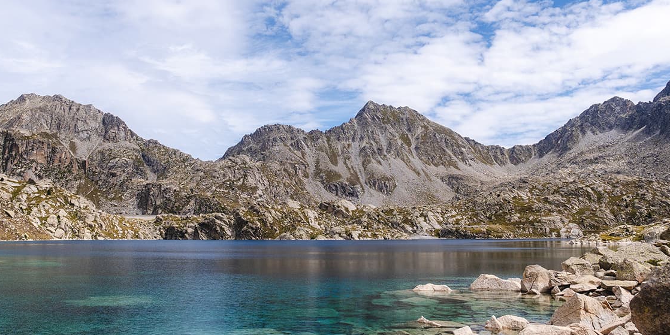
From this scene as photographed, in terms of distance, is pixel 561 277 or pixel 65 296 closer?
pixel 65 296

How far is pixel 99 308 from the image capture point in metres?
48.3

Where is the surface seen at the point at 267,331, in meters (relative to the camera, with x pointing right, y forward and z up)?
(-5.72, 38.59, -13.82)

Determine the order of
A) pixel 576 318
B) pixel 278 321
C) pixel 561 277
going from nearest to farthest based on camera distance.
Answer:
pixel 576 318
pixel 278 321
pixel 561 277

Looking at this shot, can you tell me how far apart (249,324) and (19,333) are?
1845cm

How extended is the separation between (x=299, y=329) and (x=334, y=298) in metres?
19.2

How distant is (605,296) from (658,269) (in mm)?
23338

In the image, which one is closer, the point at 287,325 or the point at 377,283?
the point at 287,325

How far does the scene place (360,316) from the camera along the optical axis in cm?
4566

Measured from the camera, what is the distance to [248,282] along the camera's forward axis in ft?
251

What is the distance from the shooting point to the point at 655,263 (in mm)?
56739

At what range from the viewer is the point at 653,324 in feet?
85.5

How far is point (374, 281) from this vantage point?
79.0 meters

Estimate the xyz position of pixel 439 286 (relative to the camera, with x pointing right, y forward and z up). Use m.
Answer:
(14.24, 65.59, -16.50)

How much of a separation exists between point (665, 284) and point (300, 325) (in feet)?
88.0

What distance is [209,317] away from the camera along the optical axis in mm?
44274

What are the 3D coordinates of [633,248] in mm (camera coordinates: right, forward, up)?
(37644, 62404, -10437)

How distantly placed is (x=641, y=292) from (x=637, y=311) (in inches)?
42.8

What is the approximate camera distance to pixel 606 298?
151ft

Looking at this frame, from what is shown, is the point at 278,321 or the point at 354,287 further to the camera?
the point at 354,287

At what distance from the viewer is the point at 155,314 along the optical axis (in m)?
45.2

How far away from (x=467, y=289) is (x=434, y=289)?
5791 mm

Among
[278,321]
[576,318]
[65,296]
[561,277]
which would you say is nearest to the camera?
[576,318]
